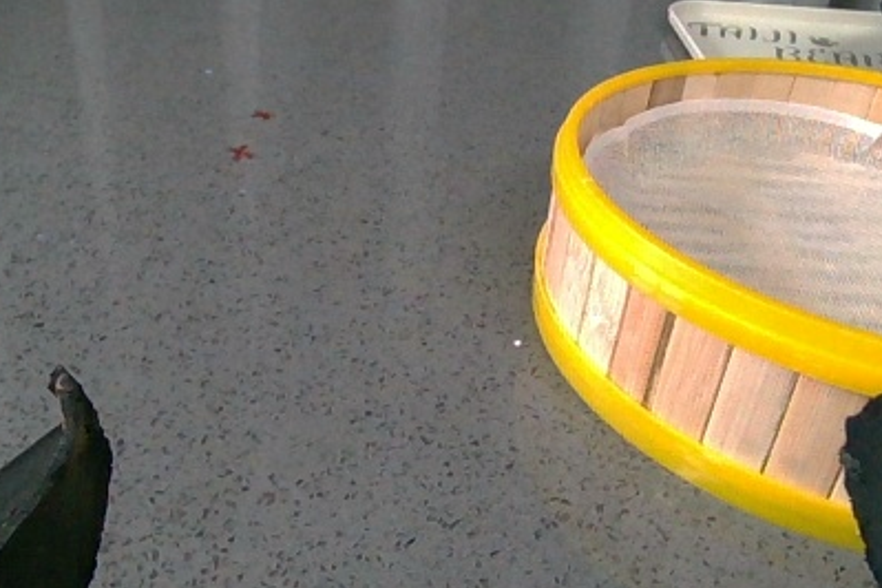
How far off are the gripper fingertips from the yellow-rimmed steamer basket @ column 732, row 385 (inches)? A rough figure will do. Close to 6in.
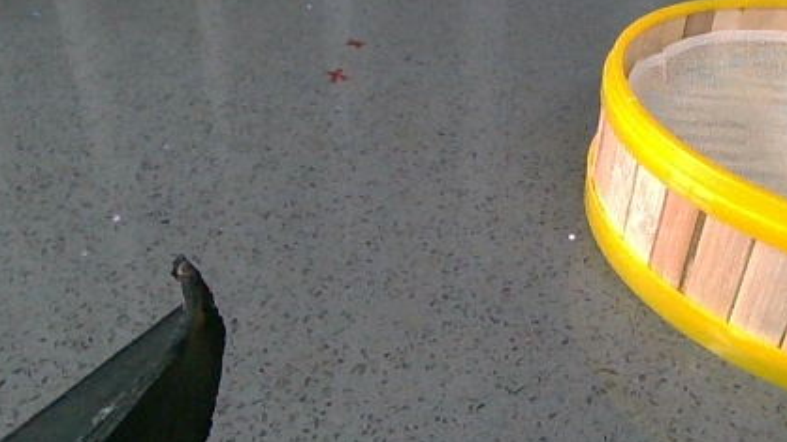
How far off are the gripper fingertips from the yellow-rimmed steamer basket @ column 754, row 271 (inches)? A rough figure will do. Close to 6in.
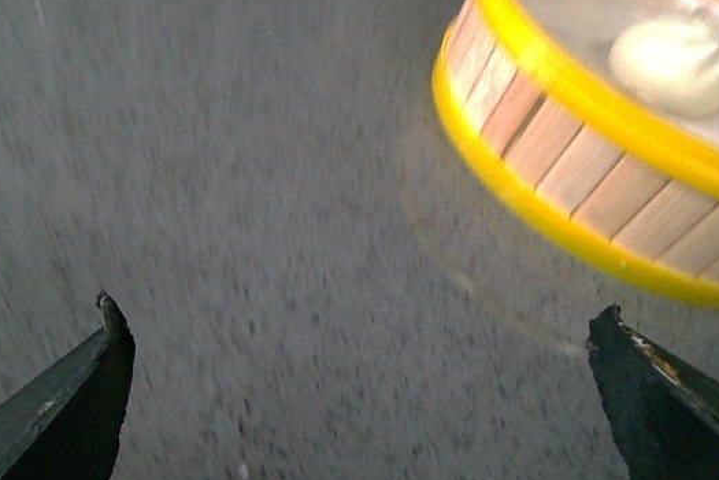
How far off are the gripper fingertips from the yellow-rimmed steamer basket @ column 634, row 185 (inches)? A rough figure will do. Close to 6in.
